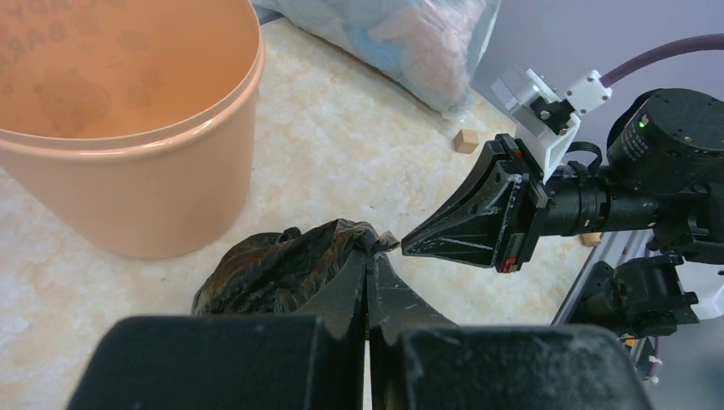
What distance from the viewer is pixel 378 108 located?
2.150 feet

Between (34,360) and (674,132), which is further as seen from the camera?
(34,360)

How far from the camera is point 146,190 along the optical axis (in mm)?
288

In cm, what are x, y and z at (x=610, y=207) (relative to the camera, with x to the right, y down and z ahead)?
(18.2, 0.2, 27.6)

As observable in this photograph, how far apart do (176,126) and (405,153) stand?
0.419m

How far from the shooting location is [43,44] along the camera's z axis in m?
0.357

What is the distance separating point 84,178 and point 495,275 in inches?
19.73

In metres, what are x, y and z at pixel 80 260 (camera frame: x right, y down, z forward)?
(-0.326, 0.063, 0.414)

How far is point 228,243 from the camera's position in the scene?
468 mm

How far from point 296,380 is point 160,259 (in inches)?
18.68

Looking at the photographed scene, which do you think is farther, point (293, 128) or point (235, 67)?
point (293, 128)

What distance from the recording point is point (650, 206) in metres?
0.274

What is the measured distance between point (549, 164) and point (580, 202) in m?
0.048

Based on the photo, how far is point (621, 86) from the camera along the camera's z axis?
623 millimetres

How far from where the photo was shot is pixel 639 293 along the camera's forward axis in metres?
0.443

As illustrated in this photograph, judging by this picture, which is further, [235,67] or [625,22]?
[625,22]

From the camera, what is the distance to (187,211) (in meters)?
0.352

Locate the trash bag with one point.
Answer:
[273,269]
